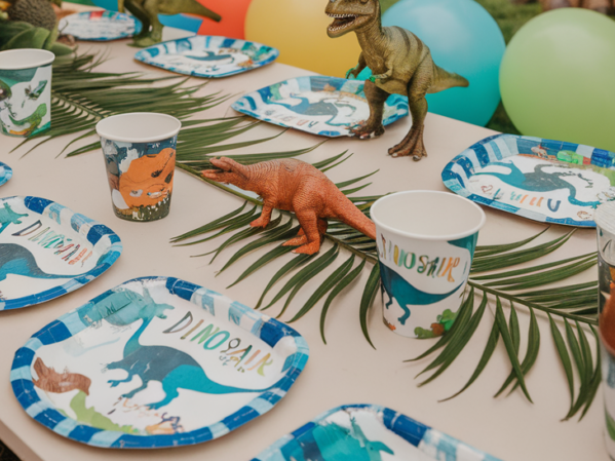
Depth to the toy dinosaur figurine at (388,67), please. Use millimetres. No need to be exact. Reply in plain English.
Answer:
Maybe 850 mm.
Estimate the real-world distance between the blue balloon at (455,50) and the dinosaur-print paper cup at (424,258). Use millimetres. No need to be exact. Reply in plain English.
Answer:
Around 929 mm, point to point.
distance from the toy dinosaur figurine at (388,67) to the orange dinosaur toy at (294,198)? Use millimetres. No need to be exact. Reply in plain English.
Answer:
~196 mm
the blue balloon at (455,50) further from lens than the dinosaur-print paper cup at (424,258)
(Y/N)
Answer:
Y
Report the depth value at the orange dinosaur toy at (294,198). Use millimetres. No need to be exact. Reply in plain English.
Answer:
710 mm from the camera.
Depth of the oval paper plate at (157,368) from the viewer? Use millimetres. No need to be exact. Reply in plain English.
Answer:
Roughly 602 mm.
